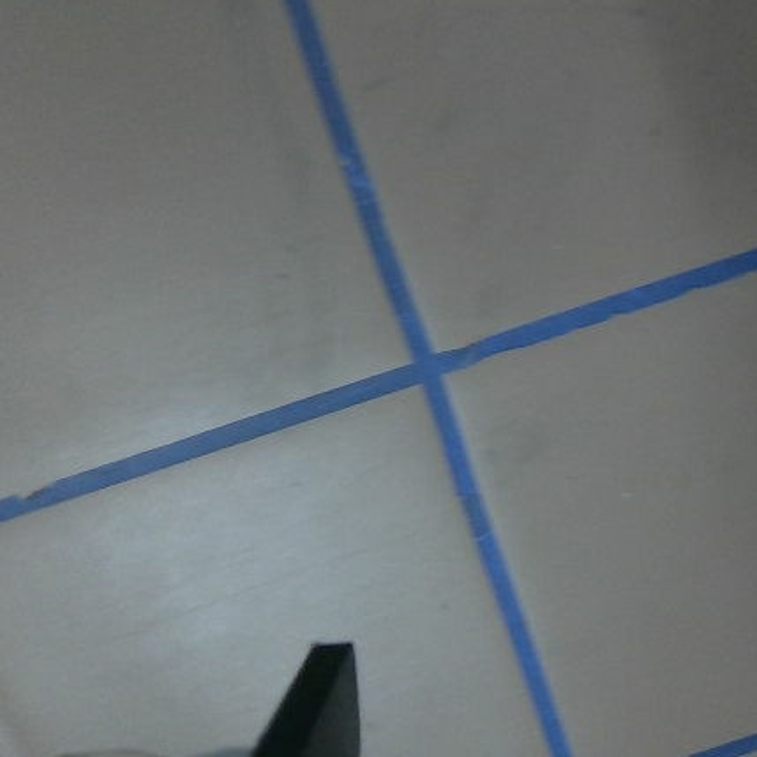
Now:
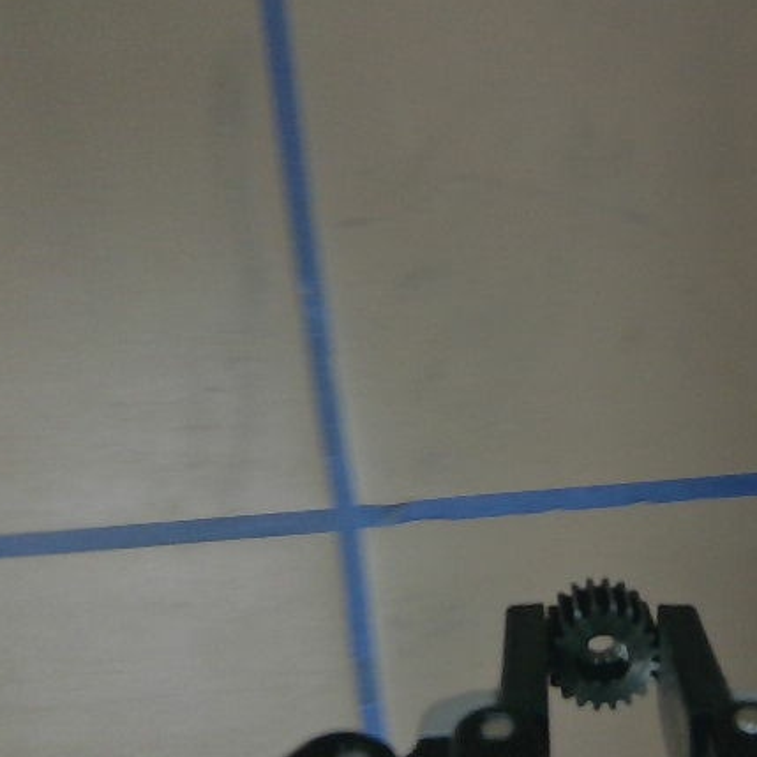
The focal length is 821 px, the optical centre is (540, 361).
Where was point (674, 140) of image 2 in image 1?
out of view
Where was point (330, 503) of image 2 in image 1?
[409, 358]
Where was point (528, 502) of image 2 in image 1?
[589, 314]
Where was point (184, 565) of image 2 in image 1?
[292, 447]
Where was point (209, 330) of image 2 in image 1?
[258, 223]
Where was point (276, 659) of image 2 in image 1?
[396, 513]
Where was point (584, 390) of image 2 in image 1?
[617, 195]
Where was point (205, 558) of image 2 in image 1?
[309, 436]
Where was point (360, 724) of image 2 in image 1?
[478, 555]
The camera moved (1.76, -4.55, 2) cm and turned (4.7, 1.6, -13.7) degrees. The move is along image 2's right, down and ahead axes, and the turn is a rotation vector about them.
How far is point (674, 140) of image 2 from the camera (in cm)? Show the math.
Same point in image 1: out of view, so can't triangulate
Depth by eye: about 32.3 cm
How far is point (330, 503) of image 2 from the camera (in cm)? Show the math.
Same point in image 1: (409, 358)
Lens distortion: small
Corrected for the turn = (409, 358) rotated by (-4.7, -1.6, 13.7) degrees = (382, 391)
Disparity in y = 391 - 503 = -112 px
Pixels from centre = 391 - 361 = 30 px
Depth = (focal length * move down - pixels from centre * move ahead) / disparity = (821 * (-4.55) - 30 * 2) / (-112) = (-3735.55 - 60) / (-112) = -3795.55 / (-112) = 33.9 cm
